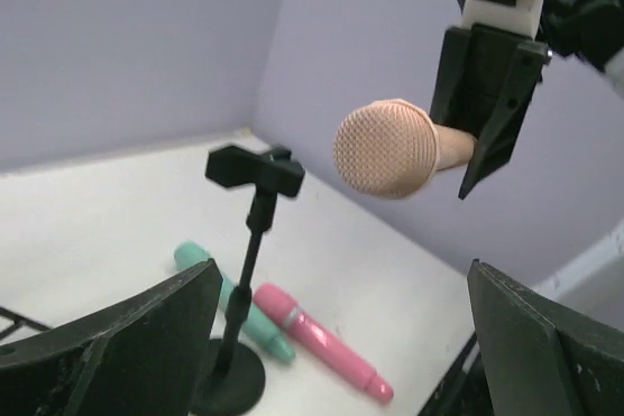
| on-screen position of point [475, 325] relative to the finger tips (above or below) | below |
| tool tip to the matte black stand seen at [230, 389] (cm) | 42.6 |
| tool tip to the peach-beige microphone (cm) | 7.0 |
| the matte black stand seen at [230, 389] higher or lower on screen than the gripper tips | lower |
